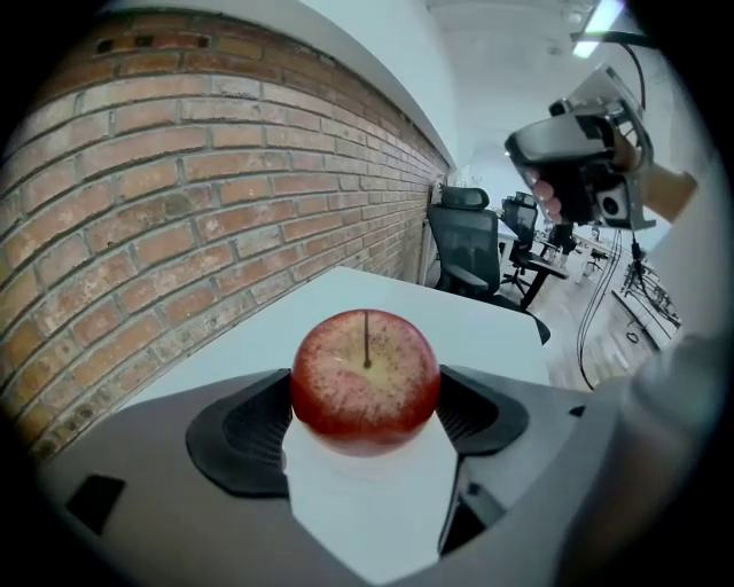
Give me the depth of point column 496, row 300. Report lengths in cm. Round it. Answer in JSON. Answer: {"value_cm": 86}
Give me the depth of point column 470, row 142. Report lengths in cm. Round it. Answer in JSON. Answer: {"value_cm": 192}
What's the camera's distance to point column 272, row 154? Report lengths in cm. Round it. Answer in JSON. Answer: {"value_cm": 30}
What's the depth to point column 437, row 143? Report lengths in cm. Round it. Answer in JSON. Answer: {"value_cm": 112}
quick q: point column 469, row 268 farther from cam than point column 268, row 179? Answer in JSON. Answer: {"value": true}
Report the depth value at point column 262, row 185. Report lengths in cm. Round it. Answer in JSON. Answer: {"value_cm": 31}
